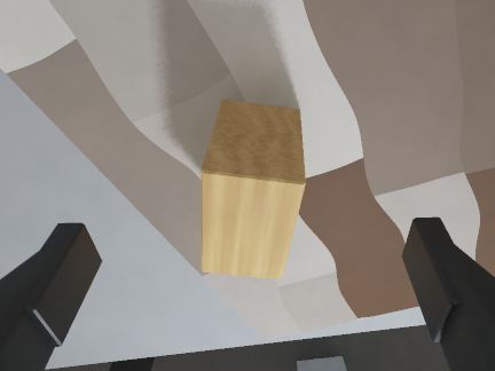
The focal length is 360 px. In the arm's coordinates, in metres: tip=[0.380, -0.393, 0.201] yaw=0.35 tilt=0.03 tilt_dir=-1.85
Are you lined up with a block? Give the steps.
Block: pixel (251, 189)
Where the gripper would land: (264, 88)
Error right in the picture ≈ -0.004 m
Error up in the picture ≈ -0.016 m
Picture right, in the arm's axes = (cos(yaw), sin(yaw)) = (cos(0.35), sin(0.35)) = (0.939, 0.343)
Picture up, in the arm's axes = (-sin(yaw), cos(yaw)) = (-0.343, 0.939)
Move = error right × picture right + error up × picture up = -0.004 × (0.939, 0.343) + (-0.016) × (-0.343, 0.939) = (0.002, -0.016) m
Goal = tip + move = (0.380, -0.393) + (0.002, -0.016) = (0.382, -0.409) m
Length of the move = √(0.002² + (-0.016)²) = 0.016 m
Lined up (within 0.02 m)? 0.016 < 0.02, so yes
